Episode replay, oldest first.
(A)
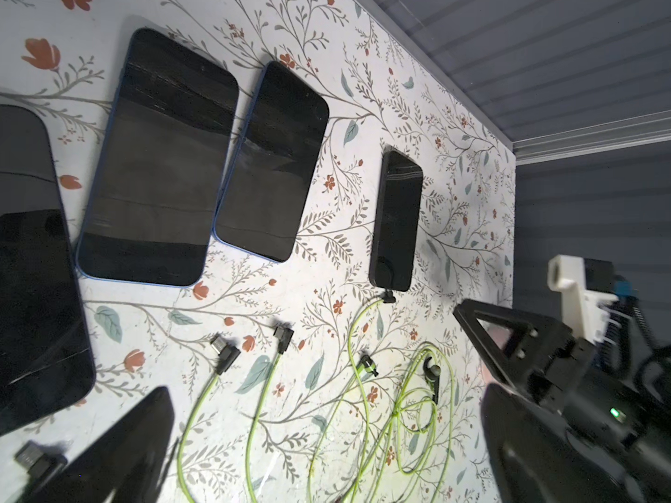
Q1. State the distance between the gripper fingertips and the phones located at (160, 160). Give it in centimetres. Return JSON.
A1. {"value_cm": 17.0}

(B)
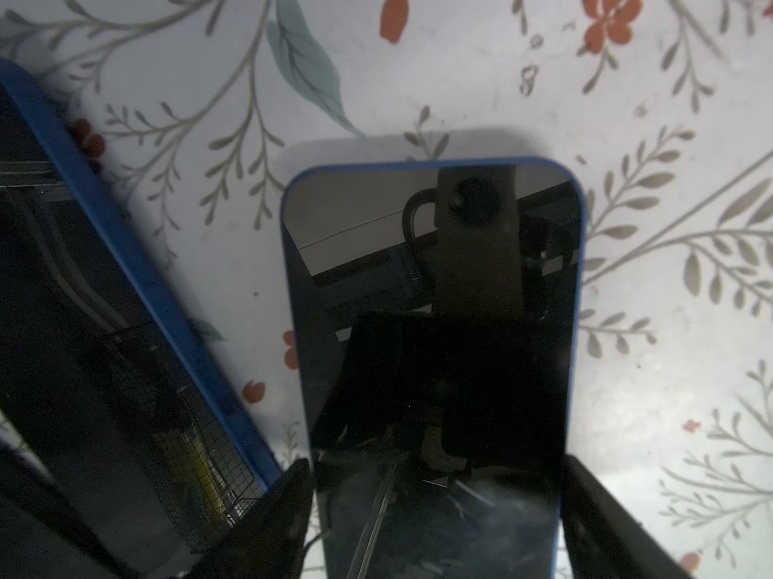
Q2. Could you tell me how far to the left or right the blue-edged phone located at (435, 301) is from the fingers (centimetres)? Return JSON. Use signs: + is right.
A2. {"right_cm": 0.1}

